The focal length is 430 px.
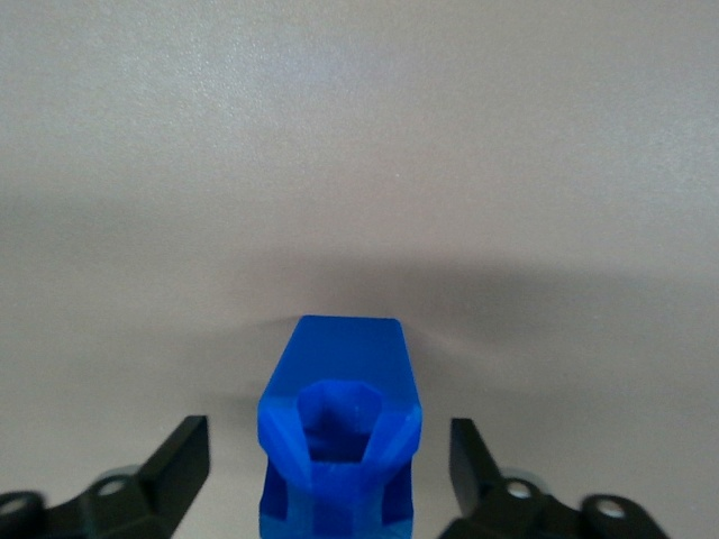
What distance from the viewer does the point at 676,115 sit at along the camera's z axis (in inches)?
7.06

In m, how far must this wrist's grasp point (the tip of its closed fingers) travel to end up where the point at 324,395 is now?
0.03

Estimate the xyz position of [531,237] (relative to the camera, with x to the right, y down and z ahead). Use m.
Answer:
(0.074, -0.014, 0.190)

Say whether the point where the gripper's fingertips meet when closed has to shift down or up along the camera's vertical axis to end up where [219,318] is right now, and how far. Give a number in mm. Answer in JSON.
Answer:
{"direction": "up", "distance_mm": 31}

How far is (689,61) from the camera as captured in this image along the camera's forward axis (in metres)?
0.17

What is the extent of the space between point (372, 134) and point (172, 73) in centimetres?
8.6

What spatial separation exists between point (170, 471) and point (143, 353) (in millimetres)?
107

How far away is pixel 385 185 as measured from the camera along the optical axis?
7.32 inches

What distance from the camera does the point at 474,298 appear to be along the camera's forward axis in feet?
0.64

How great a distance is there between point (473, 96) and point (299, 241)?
9.6cm

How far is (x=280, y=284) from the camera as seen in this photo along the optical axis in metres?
0.20

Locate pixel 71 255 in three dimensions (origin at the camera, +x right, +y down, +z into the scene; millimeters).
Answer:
(-131, -7, 192)

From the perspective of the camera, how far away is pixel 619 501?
93 millimetres

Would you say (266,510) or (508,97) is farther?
(508,97)

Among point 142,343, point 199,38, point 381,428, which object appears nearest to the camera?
point 381,428

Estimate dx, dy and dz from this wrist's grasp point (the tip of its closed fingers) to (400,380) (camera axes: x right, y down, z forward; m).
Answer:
(0.021, -0.018, -0.017)

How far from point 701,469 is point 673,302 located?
90 millimetres

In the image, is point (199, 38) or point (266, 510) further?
point (199, 38)

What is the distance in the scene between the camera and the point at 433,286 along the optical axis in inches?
7.67

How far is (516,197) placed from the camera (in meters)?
0.19

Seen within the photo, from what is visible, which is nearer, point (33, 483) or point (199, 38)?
point (199, 38)

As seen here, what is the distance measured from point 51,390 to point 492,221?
0.22 meters

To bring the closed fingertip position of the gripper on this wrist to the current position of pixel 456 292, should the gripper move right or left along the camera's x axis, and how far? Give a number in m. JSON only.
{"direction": "right", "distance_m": 0.051}

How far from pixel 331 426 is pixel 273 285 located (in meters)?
0.08

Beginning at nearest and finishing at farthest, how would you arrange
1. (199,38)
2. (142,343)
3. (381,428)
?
(381,428), (199,38), (142,343)

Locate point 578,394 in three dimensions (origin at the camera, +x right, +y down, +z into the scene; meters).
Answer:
(0.102, 0.059, 0.205)

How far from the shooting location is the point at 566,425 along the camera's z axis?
208mm
